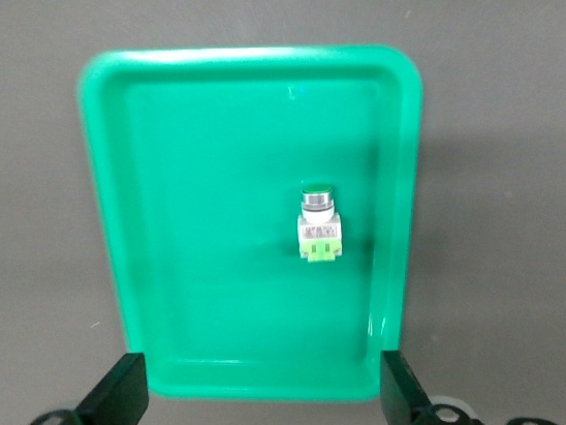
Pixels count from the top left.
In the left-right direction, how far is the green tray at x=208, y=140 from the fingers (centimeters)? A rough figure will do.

Left 6 cm

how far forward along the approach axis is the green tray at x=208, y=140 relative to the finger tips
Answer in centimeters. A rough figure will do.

19 cm

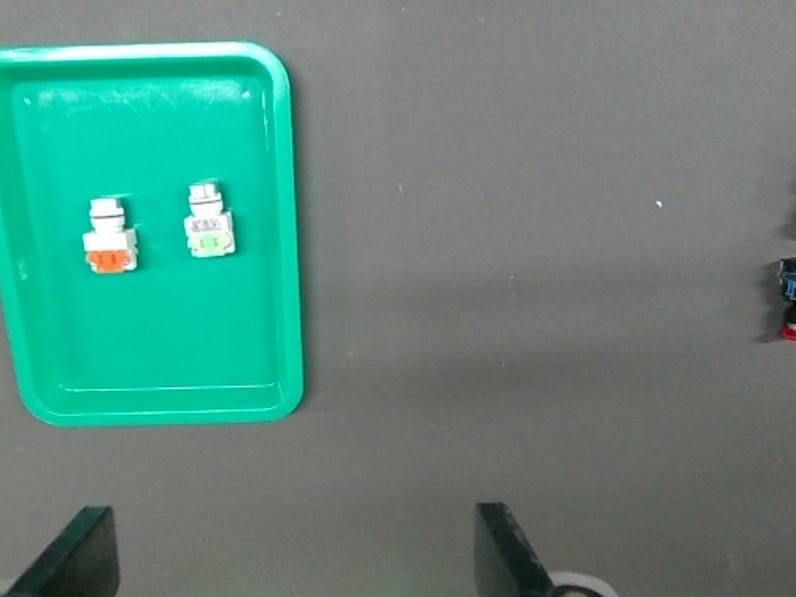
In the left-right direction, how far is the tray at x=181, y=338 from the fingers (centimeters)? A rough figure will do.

Left 14 cm

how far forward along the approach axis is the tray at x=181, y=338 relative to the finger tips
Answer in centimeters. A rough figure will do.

42 cm

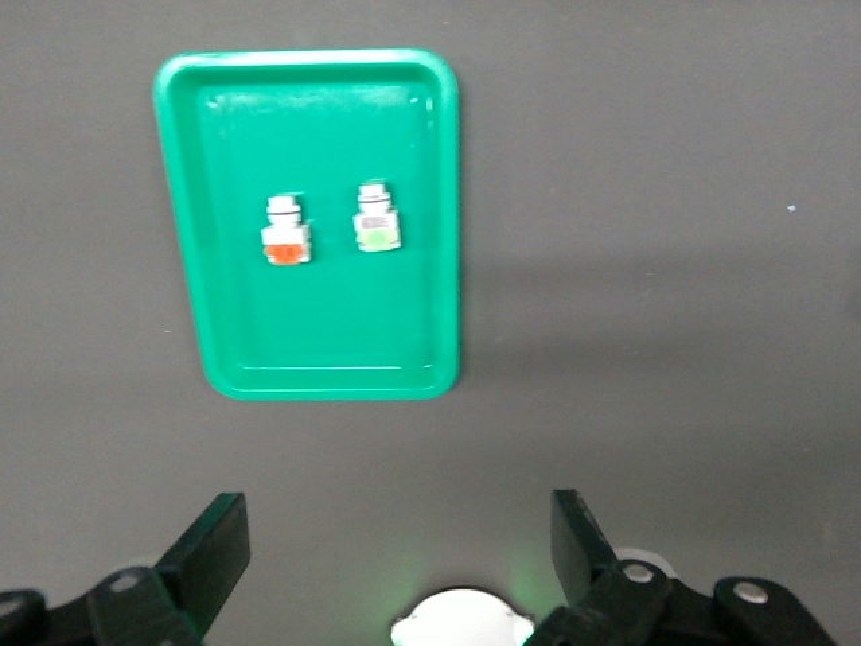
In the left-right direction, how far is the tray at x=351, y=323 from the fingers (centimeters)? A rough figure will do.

Left 8 cm

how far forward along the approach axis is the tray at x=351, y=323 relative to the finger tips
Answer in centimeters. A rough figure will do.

39 cm

